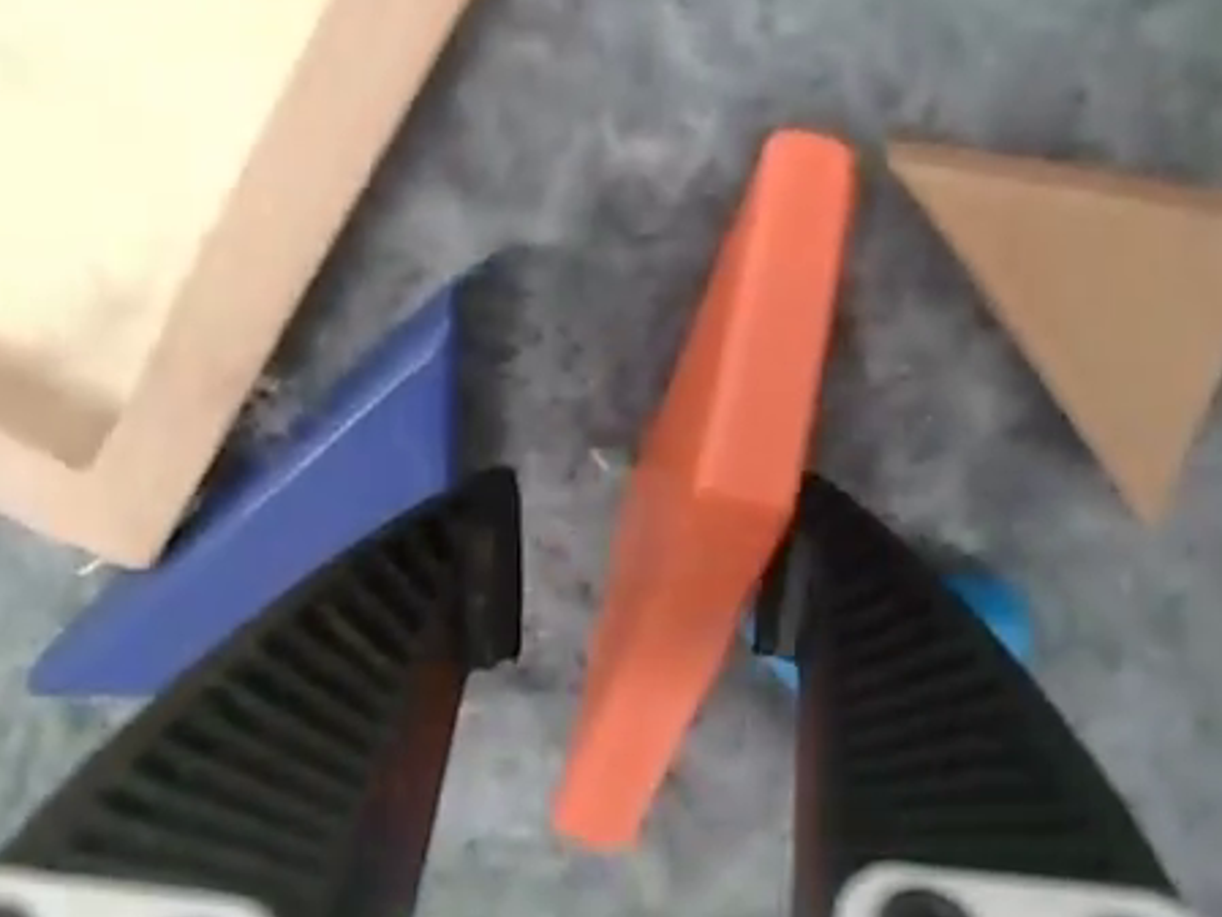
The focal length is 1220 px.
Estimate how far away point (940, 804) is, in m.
0.08
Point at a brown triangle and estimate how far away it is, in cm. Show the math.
Location: (1106, 292)
Opposite edges: (1012, 339), (1221, 191)
Size in pixels = sqrt((1221 - 1012)^2 + (339 - 191)^2) = 256 px
Actual size ≈ 2.3 cm
Distance = focal length * actual size / size in pixels = 1220 * 2.3 / 256 = 11.0 cm
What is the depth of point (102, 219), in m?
0.12
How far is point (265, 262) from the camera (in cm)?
11.2
